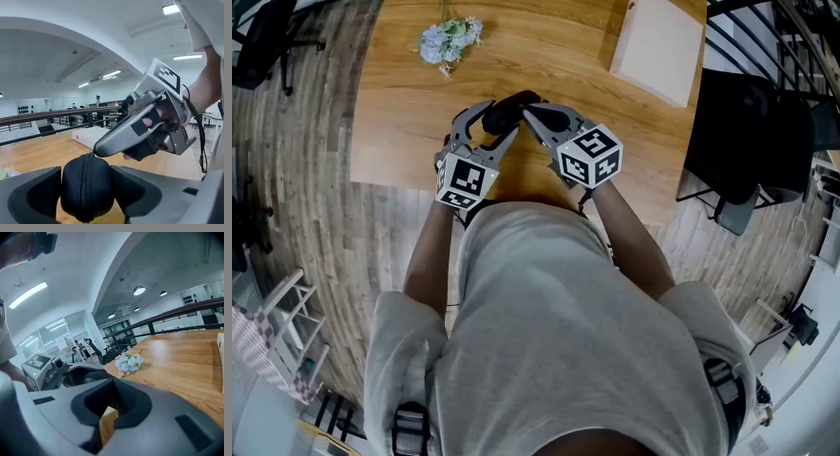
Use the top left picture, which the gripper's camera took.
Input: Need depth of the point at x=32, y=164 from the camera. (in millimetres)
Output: I'd estimate 241 mm.
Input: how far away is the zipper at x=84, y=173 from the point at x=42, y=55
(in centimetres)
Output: That's roughly 403.5 cm.
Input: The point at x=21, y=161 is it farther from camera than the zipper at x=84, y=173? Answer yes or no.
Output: Yes.
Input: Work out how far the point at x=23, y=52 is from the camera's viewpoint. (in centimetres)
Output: Approximately 176.8 cm.
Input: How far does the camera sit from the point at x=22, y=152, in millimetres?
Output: It's 307 mm away.
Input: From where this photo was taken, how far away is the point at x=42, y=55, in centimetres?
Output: It's roughly 241.1 cm from the lens.
